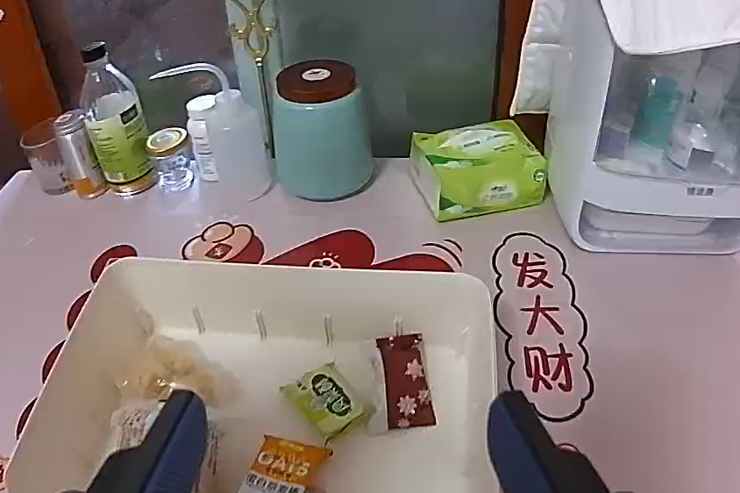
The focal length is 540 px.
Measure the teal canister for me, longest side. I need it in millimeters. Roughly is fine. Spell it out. one hundred fifty-eight millimetres
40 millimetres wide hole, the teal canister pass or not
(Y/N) N
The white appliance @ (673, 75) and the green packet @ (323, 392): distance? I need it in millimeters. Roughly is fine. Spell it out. four hundred five millimetres
